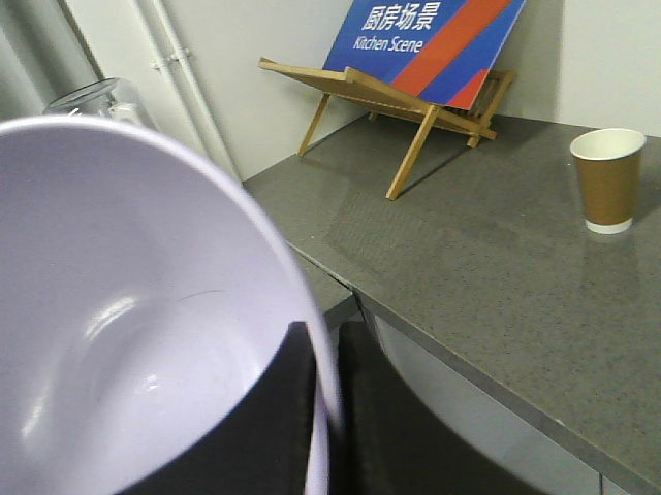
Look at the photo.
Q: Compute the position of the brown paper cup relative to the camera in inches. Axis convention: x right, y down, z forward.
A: (15.7, -4.2, 29.1)
